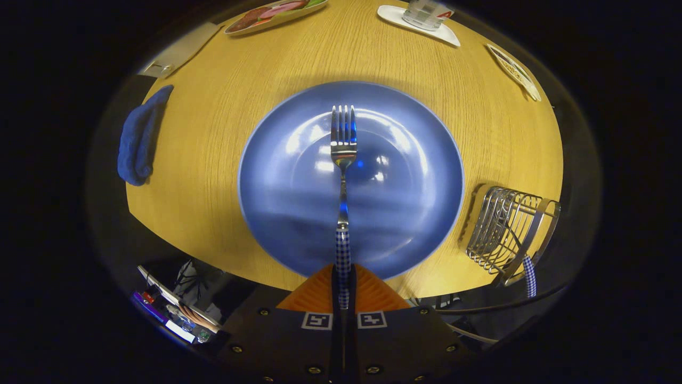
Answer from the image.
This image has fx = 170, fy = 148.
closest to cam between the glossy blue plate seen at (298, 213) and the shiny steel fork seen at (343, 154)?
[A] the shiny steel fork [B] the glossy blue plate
[A]
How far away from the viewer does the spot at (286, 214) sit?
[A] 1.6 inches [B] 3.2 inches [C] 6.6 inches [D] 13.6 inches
[C]
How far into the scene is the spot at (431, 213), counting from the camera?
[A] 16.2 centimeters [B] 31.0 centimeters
[A]
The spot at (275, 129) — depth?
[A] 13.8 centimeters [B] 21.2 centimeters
[A]
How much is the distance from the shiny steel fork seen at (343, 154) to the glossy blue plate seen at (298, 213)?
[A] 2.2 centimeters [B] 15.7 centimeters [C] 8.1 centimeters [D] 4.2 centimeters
[C]
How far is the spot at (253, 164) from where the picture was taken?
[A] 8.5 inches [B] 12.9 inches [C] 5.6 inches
[C]
